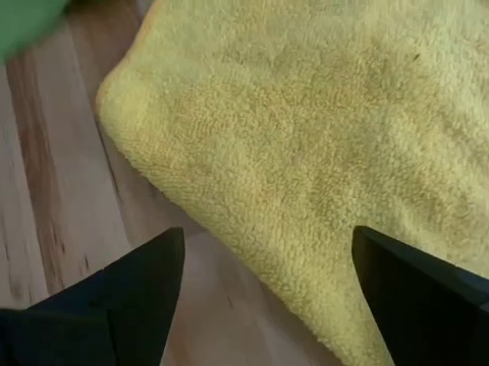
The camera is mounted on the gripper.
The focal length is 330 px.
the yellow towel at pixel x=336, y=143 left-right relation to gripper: Right
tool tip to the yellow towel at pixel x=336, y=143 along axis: 0.05 m
